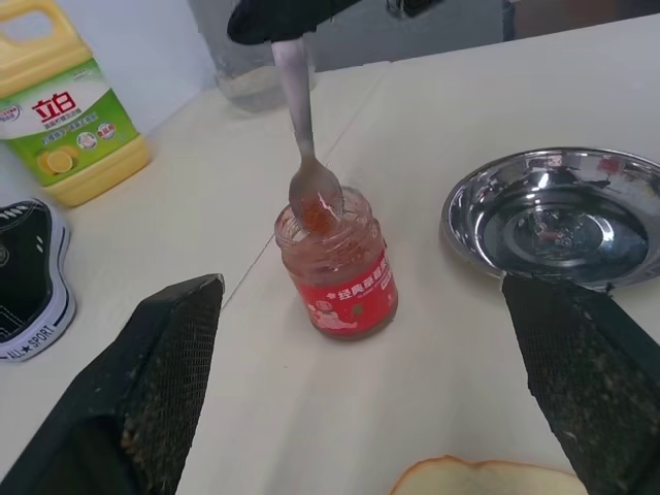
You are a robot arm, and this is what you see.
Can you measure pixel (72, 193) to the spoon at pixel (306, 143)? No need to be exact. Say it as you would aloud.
four hundred ninety millimetres
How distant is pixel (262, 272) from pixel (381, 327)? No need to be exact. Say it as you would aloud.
one hundred twenty-two millimetres
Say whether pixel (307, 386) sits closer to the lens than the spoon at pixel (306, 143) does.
nope
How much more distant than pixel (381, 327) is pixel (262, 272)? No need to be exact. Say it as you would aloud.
eighty-two millimetres
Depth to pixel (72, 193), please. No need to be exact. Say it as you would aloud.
five hundred forty-six millimetres
